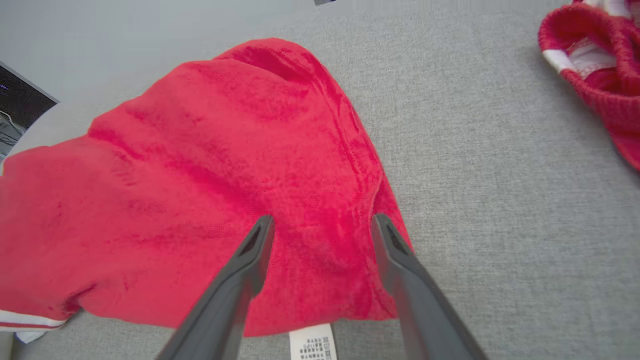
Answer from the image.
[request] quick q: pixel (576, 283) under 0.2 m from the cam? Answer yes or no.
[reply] yes
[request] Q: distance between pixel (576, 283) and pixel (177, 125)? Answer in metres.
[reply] I get 0.251 m.
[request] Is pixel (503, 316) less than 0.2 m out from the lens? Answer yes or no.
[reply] yes
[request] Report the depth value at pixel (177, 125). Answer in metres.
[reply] Around 0.189 m.
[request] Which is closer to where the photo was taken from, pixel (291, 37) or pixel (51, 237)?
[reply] That's pixel (51, 237).
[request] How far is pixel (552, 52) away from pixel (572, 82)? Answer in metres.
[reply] 0.024 m or so.
